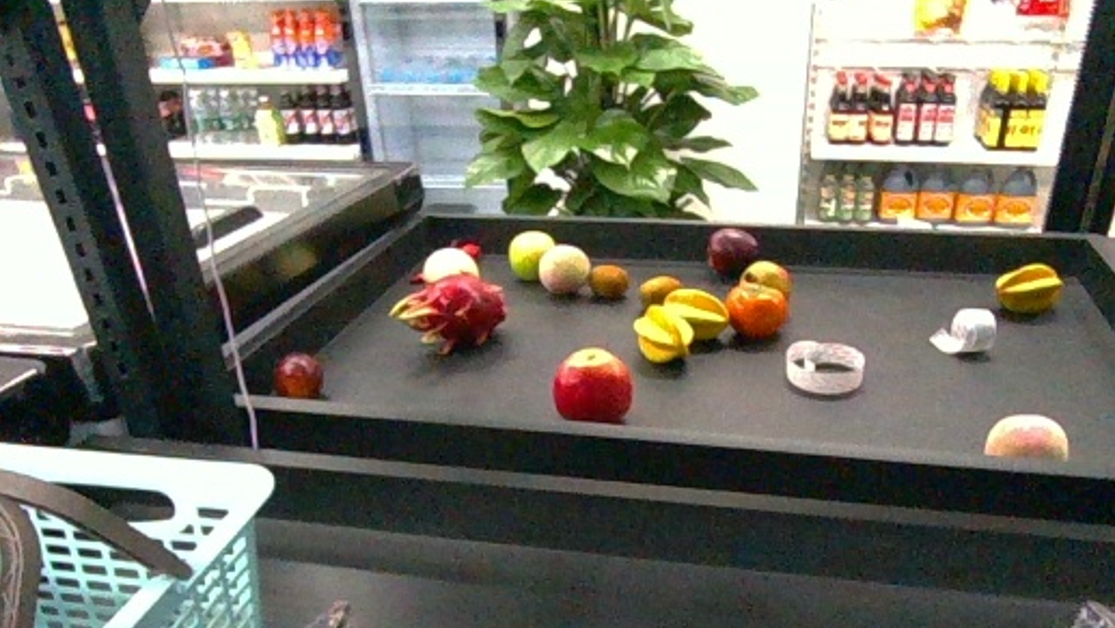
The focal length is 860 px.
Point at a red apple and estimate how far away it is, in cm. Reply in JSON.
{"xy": [594, 387], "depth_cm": 98.5}
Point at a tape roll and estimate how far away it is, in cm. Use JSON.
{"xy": [824, 367], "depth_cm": 111.2}
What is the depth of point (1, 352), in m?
0.899
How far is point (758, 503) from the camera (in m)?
0.767
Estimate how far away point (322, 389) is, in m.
1.108
